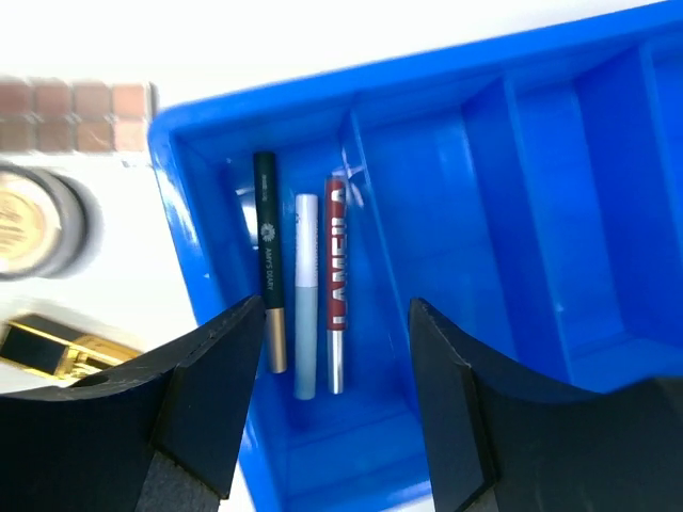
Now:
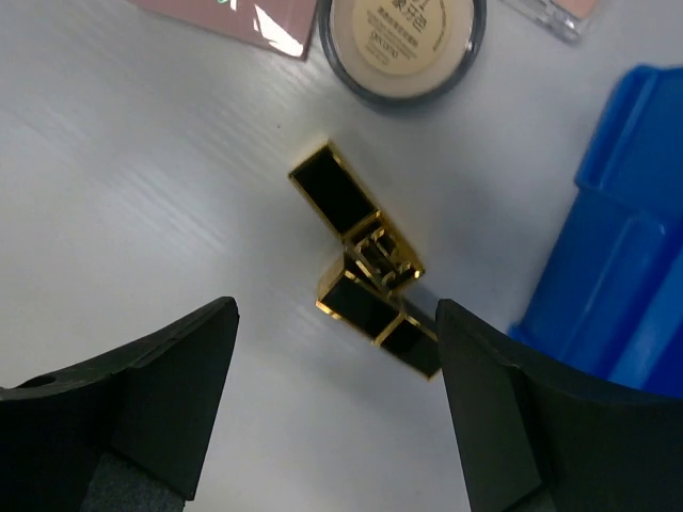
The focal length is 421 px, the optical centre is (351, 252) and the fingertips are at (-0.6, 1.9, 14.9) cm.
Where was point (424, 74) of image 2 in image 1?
[39, 243]
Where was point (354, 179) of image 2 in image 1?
[42, 334]
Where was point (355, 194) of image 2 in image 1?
[48, 342]
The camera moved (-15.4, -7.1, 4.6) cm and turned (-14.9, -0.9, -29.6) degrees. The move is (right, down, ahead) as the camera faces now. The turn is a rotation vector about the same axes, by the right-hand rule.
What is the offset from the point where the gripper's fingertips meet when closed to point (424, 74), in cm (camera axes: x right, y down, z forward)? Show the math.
Same point in image 1: (39, 243)
Lens distortion: small
Corrected for the turn = (39, 243) rotated by (14.9, 0.9, 29.6) degrees = (99, -32)
Parallax in x = 99 − 424 = -325 px
Pixels from centre = 99 − 351 = -252 px
Depth = (focal length × move right − pixels from centre × move ahead) ÷ parallax = (421 × (-15.4) − (-252) × 4.6) ÷ (-325) = (-6483.4 − (-1159.2)) ÷ (-325) = -5324.2 ÷ (-325) = 16.4 cm
Right of the camera = (x − centre x) × depth ÷ focal length = (424 − 351) × 16.4 ÷ 421 = 2.8 cm
Down from the camera = (y − centre y) × depth ÷ focal length = (74 − 252) × 16.4 ÷ 421 = -6.9 cm
Offset = (right, down, depth) − fingertips = (2.8, -6.9, 16.4) − (-0.6, 1.9, 14.9) = (3.4, -8.8, 1.5) cm
Between the fingers? no
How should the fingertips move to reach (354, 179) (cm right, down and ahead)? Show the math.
Same point in image 1: (42, 334)
Lens distortion: small
Corrected for the turn = (42, 334) rotated by (14.9, 0.9, 29.6) degrees = (70, 63)
Parallax in x = 70 − 354 = -284 px
Pixels from centre = 70 − 351 = -281 px
Depth = (focal length × move right − pixels from centre × move ahead) ÷ parallax = (421 × (-15.4) − (-281) × 4.6) ÷ (-284) = (-6483.4 − (-1292.6)) ÷ (-284) = -5190.8 ÷ (-284) = 18.3 cm
Right of the camera = (x − centre x) × depth ÷ focal length = (354 − 351) × 18.3 ÷ 421 = 0.1 cm
Down from the camera = (y − centre y) × depth ÷ focal length = (179 − 252) × 18.3 ÷ 421 = -3.2 cm
Offset = (right, down, depth) − fingertips = (0.1, -3.2, 18.3) − (-0.6, 1.9, 14.9) = (0.7, -5.1, 3.4) cm
Between the fingers? no
